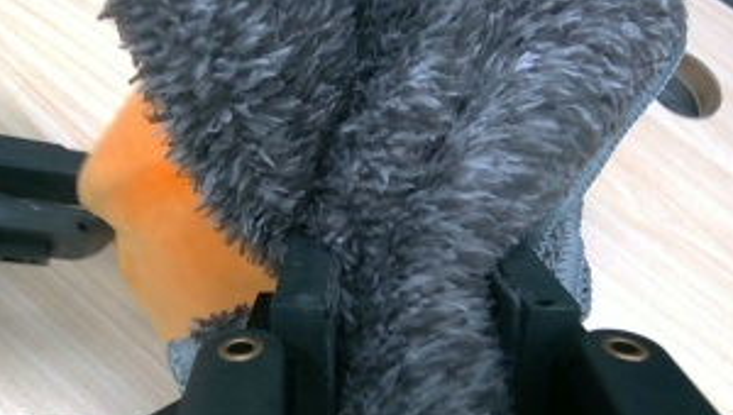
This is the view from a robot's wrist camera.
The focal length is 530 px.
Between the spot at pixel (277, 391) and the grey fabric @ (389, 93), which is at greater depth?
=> The grey fabric @ (389, 93)
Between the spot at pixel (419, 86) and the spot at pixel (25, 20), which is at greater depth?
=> The spot at pixel (25, 20)
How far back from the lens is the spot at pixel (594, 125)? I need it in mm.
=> 85mm
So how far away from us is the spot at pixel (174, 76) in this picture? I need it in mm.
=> 83mm
